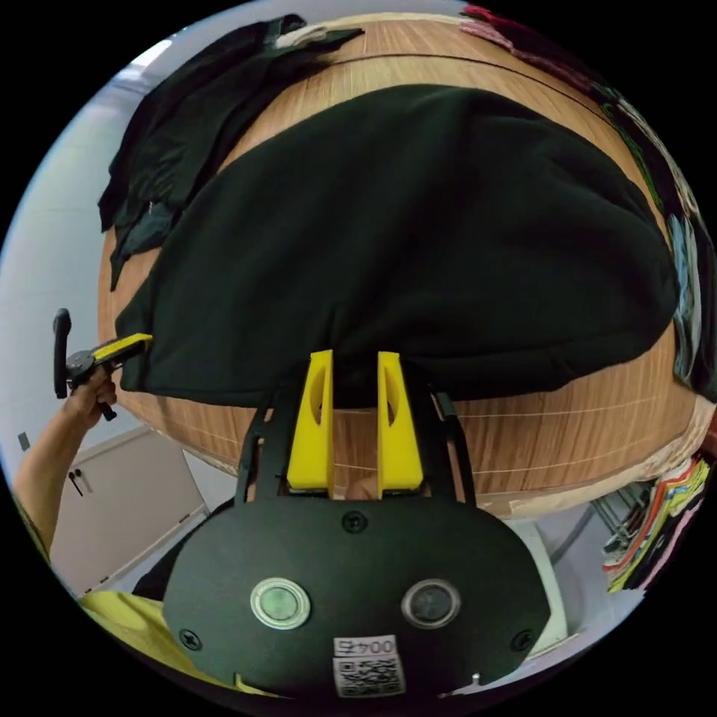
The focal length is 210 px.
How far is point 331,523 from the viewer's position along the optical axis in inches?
1.74

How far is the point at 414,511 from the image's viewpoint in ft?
0.153

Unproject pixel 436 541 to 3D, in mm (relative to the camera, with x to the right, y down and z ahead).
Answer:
(19, 45, 40)

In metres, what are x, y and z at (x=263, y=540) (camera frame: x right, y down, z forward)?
(-0.025, 0.045, 0.039)

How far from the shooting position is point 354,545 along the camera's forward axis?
0.040 metres

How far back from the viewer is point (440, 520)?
1.73 inches

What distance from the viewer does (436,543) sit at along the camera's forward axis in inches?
1.54

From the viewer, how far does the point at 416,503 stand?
4.9 centimetres

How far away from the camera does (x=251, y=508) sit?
4.6cm

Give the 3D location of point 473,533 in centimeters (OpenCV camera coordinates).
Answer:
(3.0, 4.5, 4.0)

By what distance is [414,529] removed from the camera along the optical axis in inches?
1.68

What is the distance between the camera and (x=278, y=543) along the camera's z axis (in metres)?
0.039
